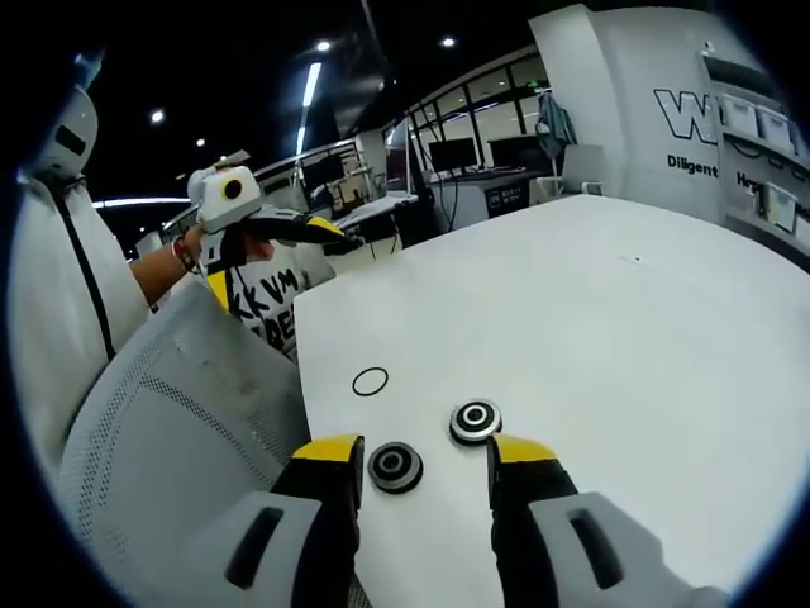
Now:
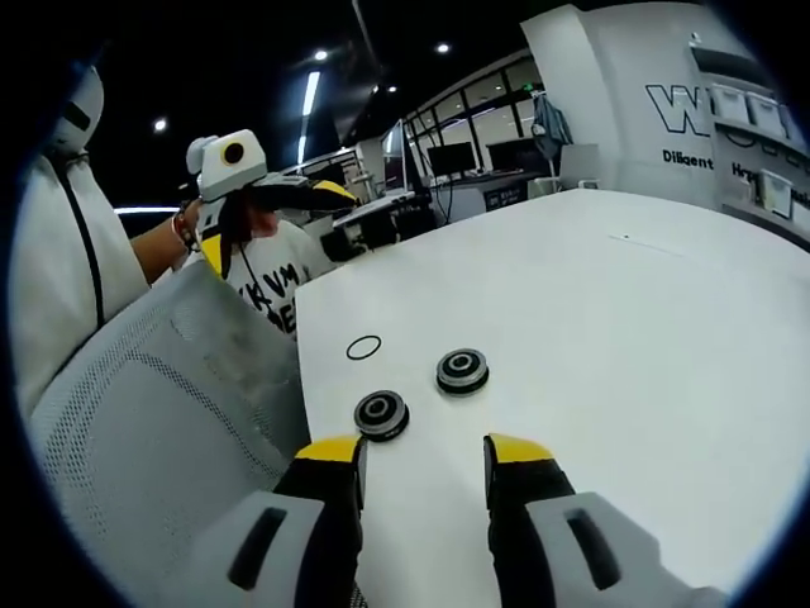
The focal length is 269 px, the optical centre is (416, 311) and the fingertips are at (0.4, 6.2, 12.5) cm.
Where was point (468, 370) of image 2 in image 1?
[482, 423]
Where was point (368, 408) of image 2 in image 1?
[382, 462]
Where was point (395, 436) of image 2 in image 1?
[409, 489]
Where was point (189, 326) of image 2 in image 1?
[193, 347]
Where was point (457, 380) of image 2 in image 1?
[470, 434]
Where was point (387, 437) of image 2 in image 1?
[401, 490]
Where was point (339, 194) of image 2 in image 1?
[332, 231]
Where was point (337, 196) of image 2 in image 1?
[329, 232]
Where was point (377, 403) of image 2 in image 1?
[391, 457]
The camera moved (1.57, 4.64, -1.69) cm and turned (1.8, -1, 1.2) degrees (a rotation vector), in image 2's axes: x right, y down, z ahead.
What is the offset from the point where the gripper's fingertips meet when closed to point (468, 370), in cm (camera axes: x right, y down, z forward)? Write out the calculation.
Match in image 1: (482, 423)
Lens distortion: too large to triangulate
Depth ≈ 20.6 cm
Right of the camera ≈ 4.1 cm
Down from the camera ≈ 4.7 cm
From the fingertips = (right, down, depth) - fingertips = (4.1, 4.7, 20.6) - (0.4, 6.2, 12.5) = (3.7, -1.5, 8.1) cm
Between the fingers? no
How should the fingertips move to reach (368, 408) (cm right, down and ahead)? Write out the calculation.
Match in image 1: (382, 462)
Lens distortion: too large to triangulate
Depth ≈ 19.6 cm
Right of the camera ≈ -3.7 cm
Down from the camera ≈ 7.5 cm
From the fingertips = (right, down, depth) - fingertips = (-3.7, 7.5, 19.6) - (0.4, 6.2, 12.5) = (-4.1, 1.3, 7.1) cm
Between the fingers? no
